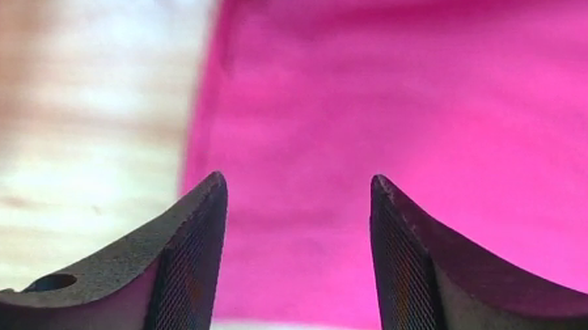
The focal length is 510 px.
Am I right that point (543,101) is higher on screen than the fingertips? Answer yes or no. Yes
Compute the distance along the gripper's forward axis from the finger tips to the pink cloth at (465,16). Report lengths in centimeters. Approximately 6.9 cm
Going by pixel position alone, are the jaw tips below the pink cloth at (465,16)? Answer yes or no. Yes
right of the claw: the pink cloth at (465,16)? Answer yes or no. Yes
